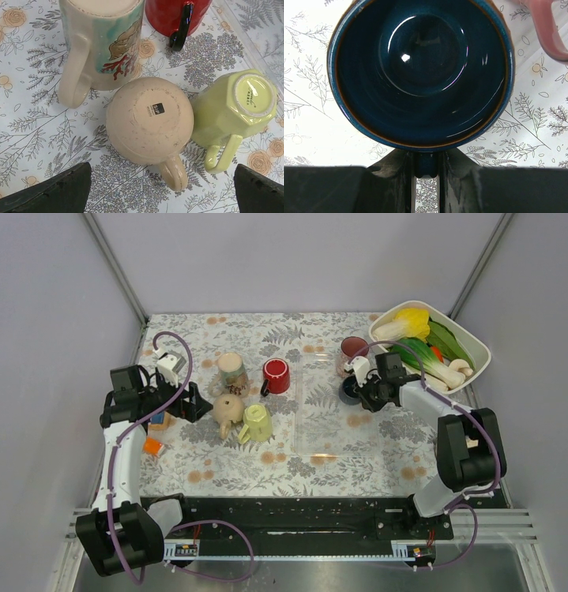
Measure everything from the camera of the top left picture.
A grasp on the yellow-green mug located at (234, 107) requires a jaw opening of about 75 millimetres.
